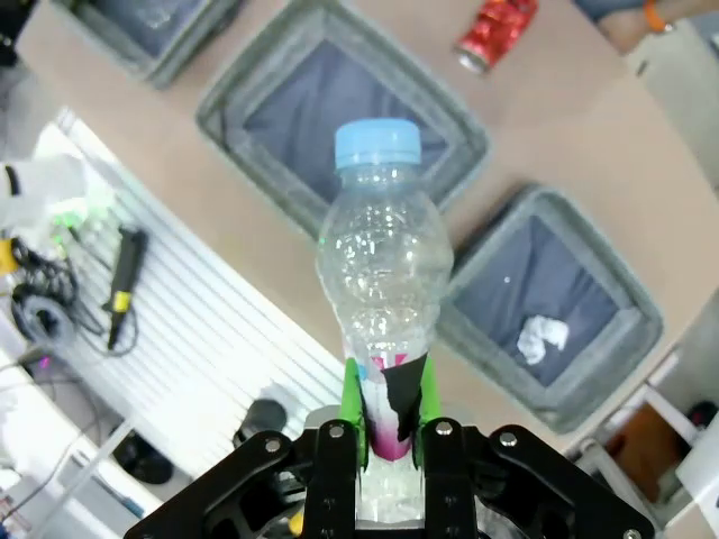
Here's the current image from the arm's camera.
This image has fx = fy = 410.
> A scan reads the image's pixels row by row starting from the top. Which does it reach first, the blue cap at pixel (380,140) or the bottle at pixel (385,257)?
the blue cap
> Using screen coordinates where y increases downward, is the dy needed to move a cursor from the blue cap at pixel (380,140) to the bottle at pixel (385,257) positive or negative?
positive
